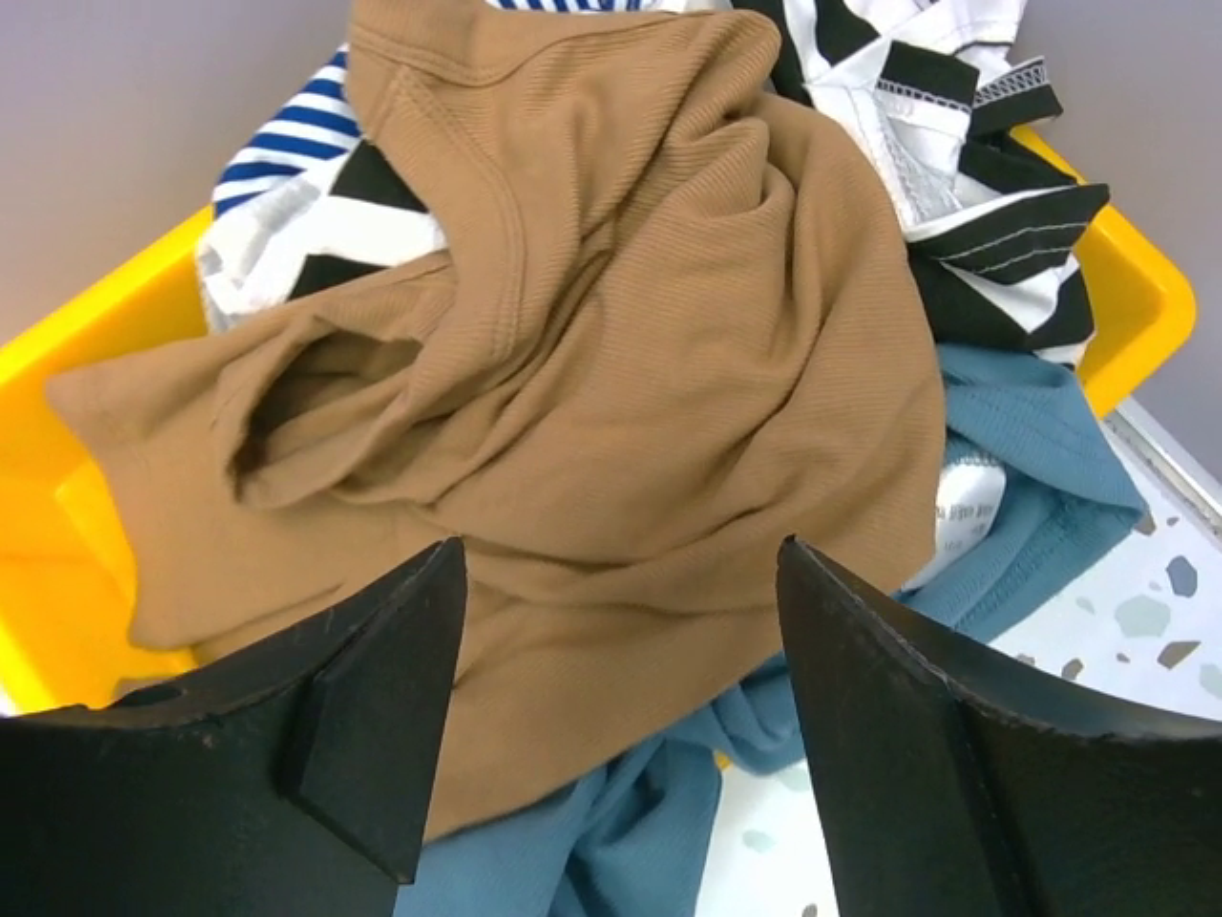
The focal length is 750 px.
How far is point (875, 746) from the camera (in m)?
0.092
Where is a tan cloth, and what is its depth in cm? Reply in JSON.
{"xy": [659, 367], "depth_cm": 18.8}
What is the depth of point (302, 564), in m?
0.231
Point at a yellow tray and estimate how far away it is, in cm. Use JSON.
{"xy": [65, 554], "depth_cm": 26.3}
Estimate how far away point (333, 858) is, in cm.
8.3
